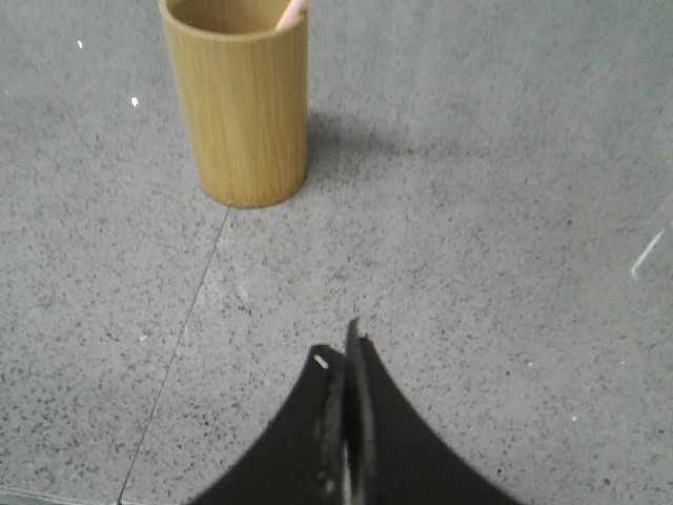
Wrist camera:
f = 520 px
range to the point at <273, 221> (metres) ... 0.36
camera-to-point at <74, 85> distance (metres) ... 0.45
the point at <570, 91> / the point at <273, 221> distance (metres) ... 0.30
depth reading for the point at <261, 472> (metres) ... 0.07
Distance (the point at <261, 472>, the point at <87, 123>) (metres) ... 0.41
